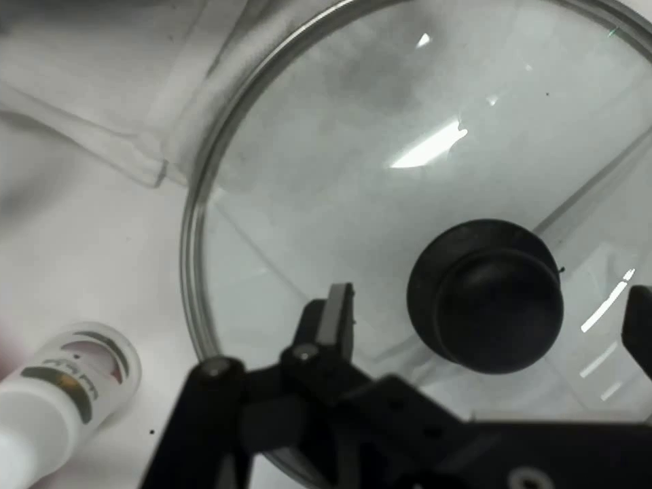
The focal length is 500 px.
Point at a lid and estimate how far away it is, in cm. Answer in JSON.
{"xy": [460, 196], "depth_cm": 22.1}
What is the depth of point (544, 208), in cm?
22.2
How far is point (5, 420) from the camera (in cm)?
16.9
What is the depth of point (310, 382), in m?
0.105
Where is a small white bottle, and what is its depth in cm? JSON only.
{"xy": [59, 401], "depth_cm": 18.1}
